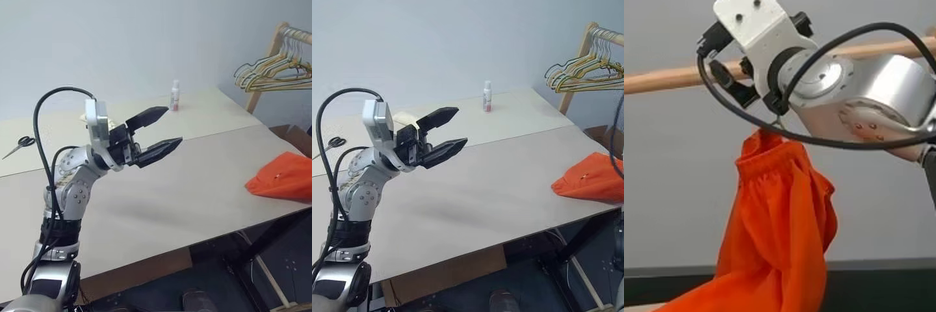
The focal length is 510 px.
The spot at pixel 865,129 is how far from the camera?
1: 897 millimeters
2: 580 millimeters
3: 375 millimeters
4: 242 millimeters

3

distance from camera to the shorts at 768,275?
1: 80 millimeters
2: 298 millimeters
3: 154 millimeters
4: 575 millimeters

4

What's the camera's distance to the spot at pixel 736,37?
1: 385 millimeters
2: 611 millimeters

1

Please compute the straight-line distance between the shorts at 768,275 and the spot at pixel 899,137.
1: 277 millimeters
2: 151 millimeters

1

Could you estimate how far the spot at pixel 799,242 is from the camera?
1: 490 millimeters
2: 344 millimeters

1

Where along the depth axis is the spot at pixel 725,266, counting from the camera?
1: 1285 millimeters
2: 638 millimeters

2

